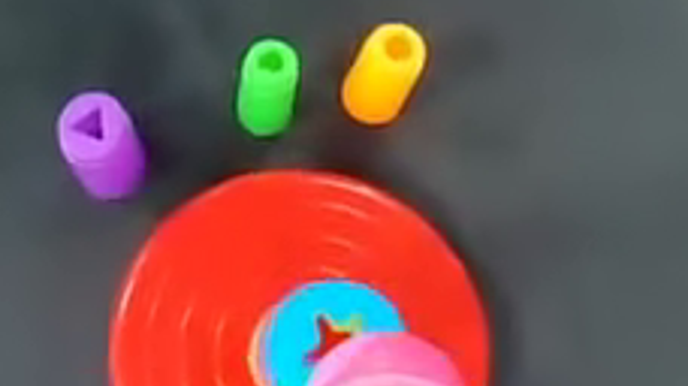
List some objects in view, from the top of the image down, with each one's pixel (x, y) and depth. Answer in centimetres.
1. orange cylinder: [387, 64]; 28.1 cm
2. green cylinder: [270, 70]; 26.5 cm
3. purple cylinder: [101, 143]; 23.7 cm

